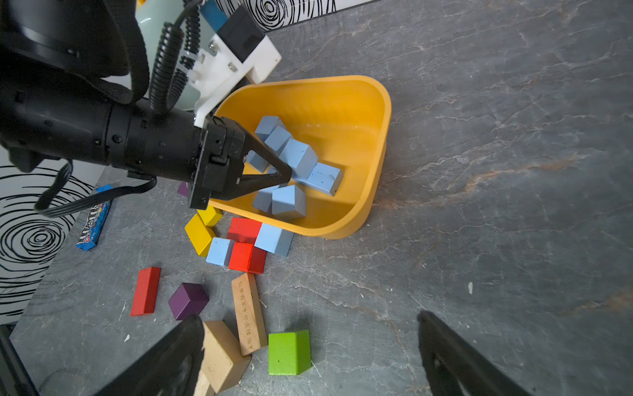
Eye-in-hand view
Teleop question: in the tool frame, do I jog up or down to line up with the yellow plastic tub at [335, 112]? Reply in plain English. For pointing at the yellow plastic tub at [335, 112], the required vertical shift in the end effector's frame is up.
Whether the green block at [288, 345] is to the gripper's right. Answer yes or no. no
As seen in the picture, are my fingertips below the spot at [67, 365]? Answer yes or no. No.
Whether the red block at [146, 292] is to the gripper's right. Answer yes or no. no
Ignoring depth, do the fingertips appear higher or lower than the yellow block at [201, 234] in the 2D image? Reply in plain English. The fingertips are lower in the 2D image.
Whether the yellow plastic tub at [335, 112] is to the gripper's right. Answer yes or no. yes
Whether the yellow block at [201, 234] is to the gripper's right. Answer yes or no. no
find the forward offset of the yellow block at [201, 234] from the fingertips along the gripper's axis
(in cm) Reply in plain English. For the fingertips to be even with the yellow block at [201, 234], the arm must advance 19.6 cm.
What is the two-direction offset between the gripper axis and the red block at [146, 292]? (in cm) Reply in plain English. The in-plane displacement from the gripper axis to the red block at [146, 292] amounts to 23.7 cm to the left and 16.9 cm down.
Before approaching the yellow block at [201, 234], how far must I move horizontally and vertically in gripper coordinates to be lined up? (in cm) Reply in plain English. The in-plane displacement from the gripper axis to the yellow block at [201, 234] amounts to 15.6 cm to the left and 9.8 cm down.
